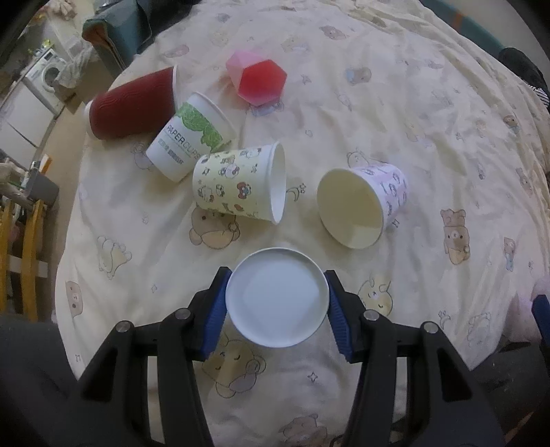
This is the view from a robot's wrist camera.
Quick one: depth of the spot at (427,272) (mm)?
Estimated at 178 mm.
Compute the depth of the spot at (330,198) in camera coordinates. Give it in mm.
Around 180 mm.
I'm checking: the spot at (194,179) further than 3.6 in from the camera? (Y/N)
Y.
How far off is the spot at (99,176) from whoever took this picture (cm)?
The camera is 19.2 cm from the spot at (99,176).
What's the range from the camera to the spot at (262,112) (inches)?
The camera is 9.7 in from the spot at (262,112).
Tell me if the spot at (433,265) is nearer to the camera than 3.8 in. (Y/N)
N.
